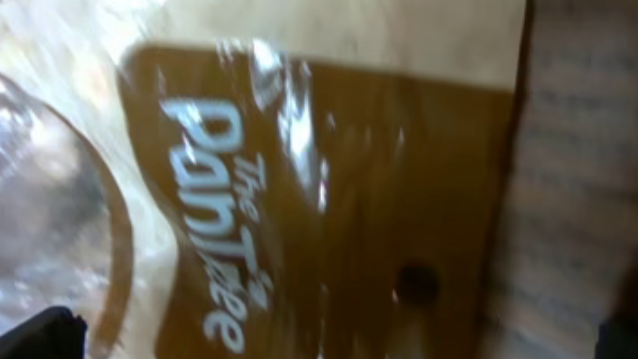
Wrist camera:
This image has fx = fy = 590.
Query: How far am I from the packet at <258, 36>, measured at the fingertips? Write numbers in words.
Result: Fifty-six millimetres
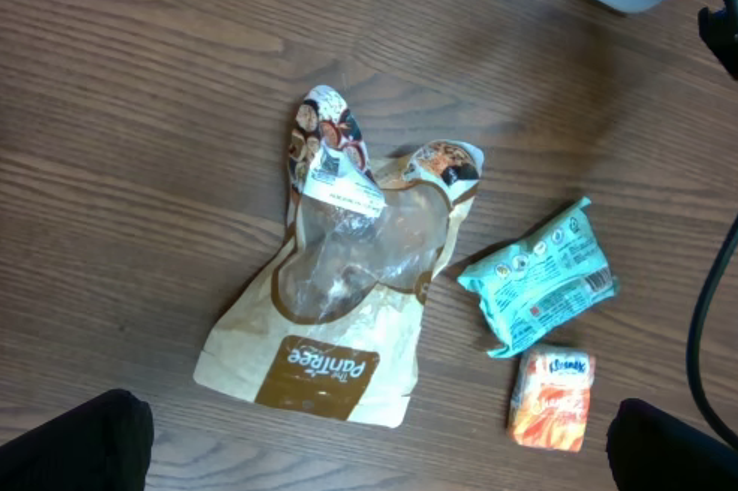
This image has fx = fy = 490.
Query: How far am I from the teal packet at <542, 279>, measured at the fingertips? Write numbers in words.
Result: Two hundred eighty-three millimetres
